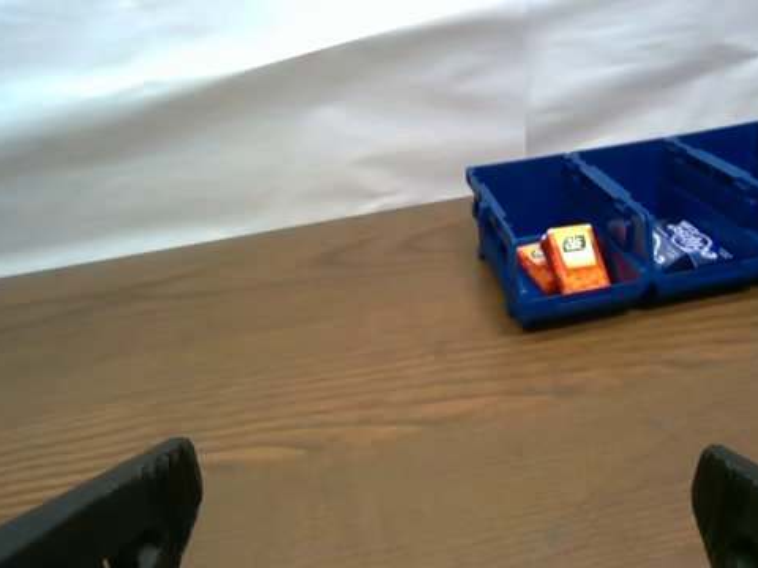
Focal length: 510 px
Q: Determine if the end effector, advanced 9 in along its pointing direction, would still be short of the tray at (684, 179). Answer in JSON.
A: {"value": true}
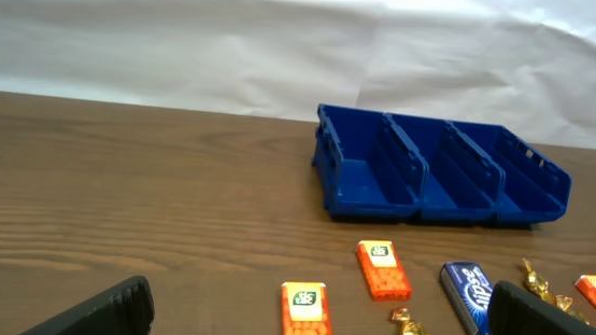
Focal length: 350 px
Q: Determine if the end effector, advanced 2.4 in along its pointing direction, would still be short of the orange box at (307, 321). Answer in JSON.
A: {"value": true}
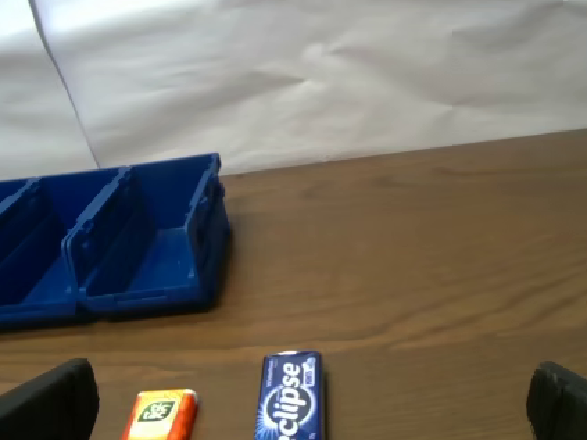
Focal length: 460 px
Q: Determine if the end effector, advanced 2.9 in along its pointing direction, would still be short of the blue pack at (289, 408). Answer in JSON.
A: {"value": true}
